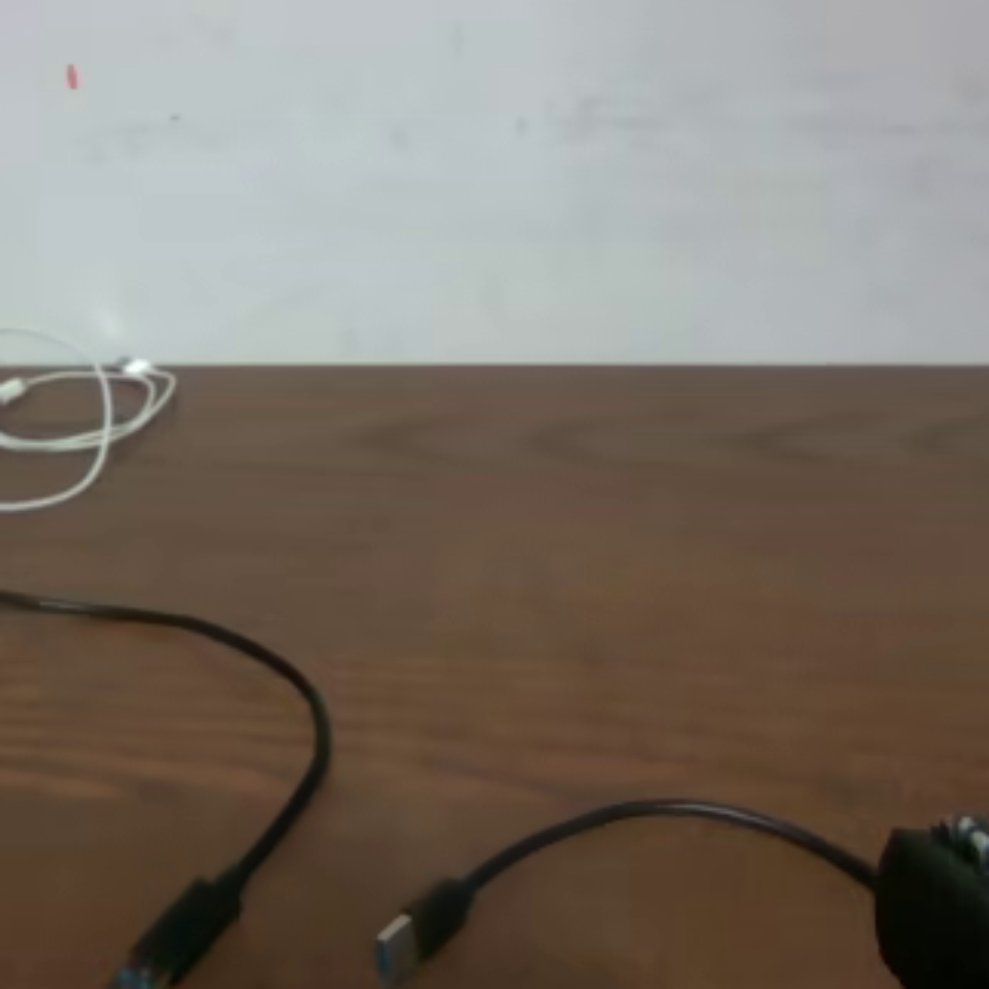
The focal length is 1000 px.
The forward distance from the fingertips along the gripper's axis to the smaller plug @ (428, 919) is 12.5 centimetres.
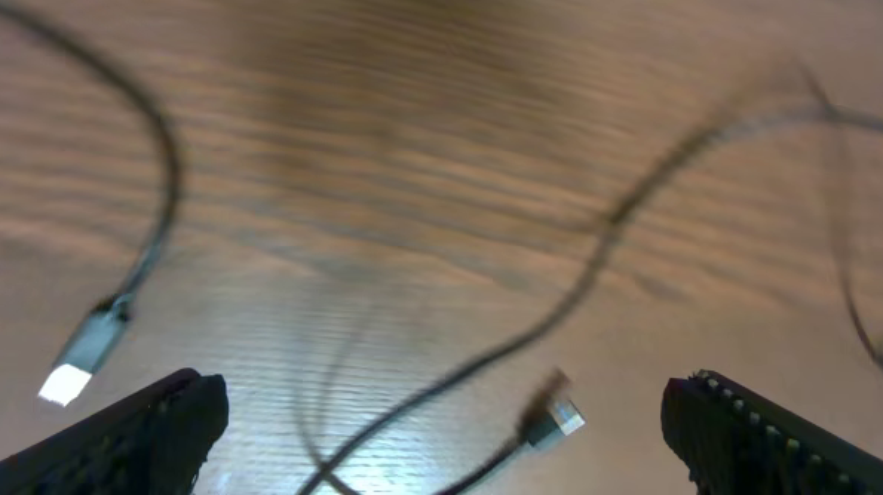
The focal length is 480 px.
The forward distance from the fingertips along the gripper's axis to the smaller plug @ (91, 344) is 9.1 centimetres.
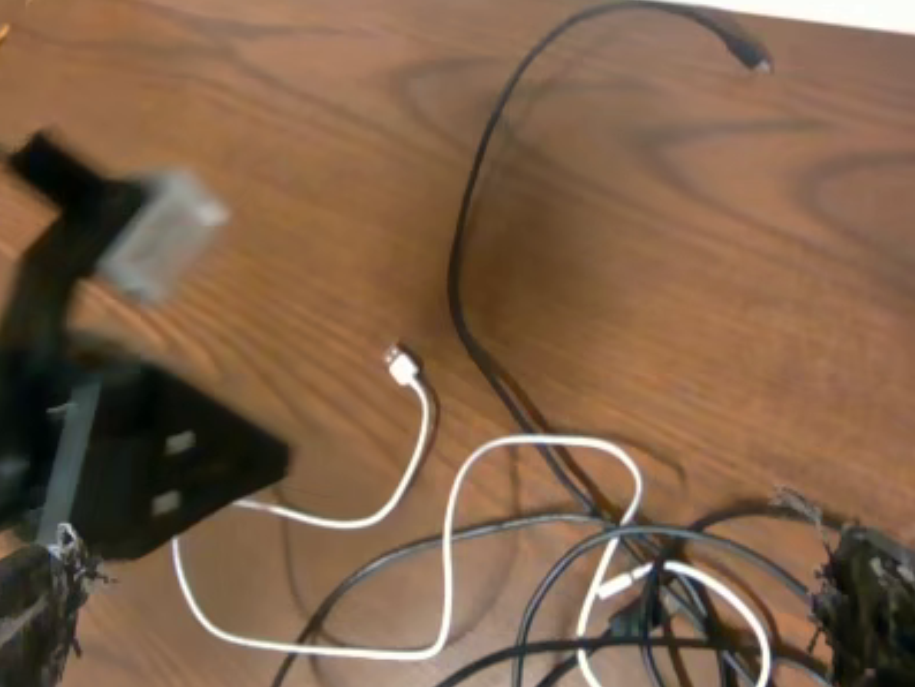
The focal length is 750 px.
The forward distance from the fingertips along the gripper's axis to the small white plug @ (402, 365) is 34.0 centimetres.
